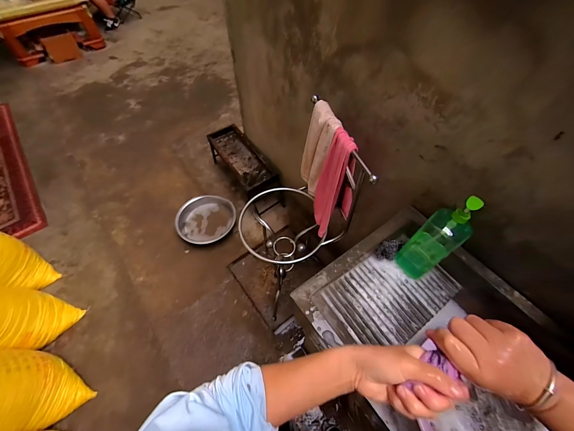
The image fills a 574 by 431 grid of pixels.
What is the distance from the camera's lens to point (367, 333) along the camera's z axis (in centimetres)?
67.3

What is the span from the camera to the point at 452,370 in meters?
0.293

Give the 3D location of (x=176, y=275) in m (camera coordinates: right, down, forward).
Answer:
(-0.697, 0.378, 1.653)

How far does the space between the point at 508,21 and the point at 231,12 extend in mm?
1169

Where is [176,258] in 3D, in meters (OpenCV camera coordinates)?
(-0.719, 0.278, 1.706)

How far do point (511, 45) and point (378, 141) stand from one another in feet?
1.283

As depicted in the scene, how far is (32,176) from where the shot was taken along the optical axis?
208.5 centimetres

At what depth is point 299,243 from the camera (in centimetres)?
133.2

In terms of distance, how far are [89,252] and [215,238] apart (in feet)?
2.709

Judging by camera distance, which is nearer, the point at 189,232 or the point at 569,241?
the point at 569,241

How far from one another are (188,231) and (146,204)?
444 mm

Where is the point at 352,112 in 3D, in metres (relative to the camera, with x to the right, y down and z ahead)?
(0.225, -0.356, 0.905)

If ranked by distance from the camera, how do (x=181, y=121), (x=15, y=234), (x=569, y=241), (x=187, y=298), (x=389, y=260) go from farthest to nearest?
(x=181, y=121) > (x=15, y=234) > (x=187, y=298) > (x=389, y=260) > (x=569, y=241)

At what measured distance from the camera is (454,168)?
2.229 feet

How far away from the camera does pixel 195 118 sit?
8.513ft

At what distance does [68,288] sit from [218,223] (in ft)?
3.098

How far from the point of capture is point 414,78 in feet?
2.110

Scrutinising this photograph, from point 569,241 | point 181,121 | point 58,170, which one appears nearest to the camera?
point 569,241

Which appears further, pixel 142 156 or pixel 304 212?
pixel 142 156

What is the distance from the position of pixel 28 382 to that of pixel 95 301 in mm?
495

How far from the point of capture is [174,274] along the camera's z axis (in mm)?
1655

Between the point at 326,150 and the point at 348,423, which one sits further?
the point at 348,423

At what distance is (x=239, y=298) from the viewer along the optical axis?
1.552m
